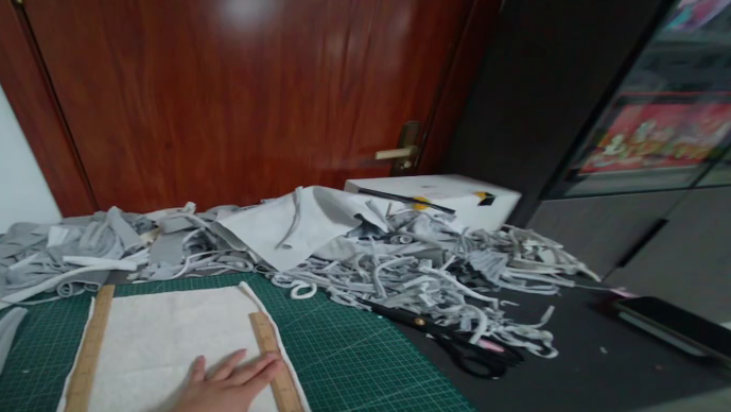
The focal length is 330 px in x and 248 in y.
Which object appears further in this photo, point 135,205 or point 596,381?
point 135,205

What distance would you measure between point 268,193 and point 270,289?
1.602 ft

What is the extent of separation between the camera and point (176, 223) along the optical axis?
622 mm

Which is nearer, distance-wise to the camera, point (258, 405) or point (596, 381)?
point (258, 405)

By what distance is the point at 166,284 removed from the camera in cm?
49.5

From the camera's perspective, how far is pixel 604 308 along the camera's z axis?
64.1 centimetres

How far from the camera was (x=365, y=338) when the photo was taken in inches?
17.85

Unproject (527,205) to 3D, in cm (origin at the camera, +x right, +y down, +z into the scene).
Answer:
(35.1, 1.4, 94.9)

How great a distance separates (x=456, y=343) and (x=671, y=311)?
349 mm

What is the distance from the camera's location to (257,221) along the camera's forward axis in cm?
59.0

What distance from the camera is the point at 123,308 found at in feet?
1.326

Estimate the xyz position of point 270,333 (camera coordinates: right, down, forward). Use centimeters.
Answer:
(-12.2, 23.2, 41.7)

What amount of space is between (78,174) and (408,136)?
0.850m

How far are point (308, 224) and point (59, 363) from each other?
0.471 m

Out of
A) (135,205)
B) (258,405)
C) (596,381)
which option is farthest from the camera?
(135,205)

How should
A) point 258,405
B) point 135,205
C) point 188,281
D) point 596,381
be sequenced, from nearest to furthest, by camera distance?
point 258,405, point 596,381, point 188,281, point 135,205

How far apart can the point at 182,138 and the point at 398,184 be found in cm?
53.7

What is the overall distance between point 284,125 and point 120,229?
0.515 metres

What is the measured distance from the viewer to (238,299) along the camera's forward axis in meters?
0.480

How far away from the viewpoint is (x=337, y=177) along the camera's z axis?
3.377 ft

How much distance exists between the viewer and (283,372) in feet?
1.144

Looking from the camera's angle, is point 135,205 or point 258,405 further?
point 135,205

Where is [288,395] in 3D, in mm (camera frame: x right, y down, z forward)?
(-75, 277, 321)
